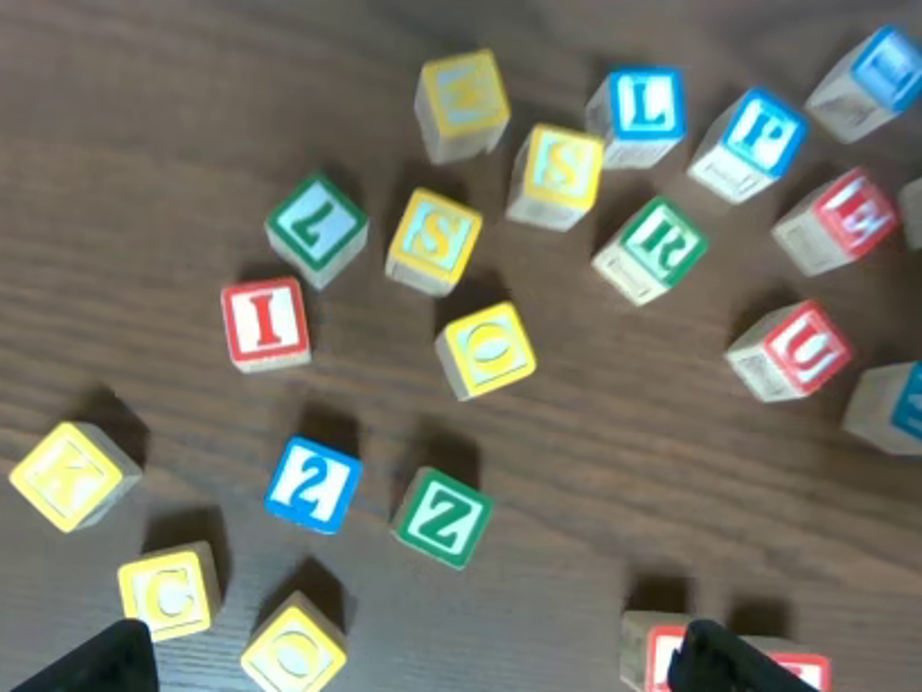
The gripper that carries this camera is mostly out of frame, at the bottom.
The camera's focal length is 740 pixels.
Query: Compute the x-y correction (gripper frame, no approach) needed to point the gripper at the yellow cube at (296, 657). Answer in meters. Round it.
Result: left: 0.04 meters, down: 0.13 meters
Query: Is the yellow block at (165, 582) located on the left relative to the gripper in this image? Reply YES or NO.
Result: YES
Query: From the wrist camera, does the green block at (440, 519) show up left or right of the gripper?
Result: right
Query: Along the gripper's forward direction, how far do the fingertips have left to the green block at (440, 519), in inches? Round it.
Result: roughly 6 inches
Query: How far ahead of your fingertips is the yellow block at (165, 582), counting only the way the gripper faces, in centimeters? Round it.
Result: roughly 14 centimeters
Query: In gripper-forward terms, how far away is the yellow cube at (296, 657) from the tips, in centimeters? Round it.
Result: roughly 13 centimeters
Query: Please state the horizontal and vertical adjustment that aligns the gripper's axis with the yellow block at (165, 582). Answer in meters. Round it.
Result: left: 0.09 meters, down: 0.10 meters
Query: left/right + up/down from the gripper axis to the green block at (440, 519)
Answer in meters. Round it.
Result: right: 0.01 meters, down: 0.09 meters
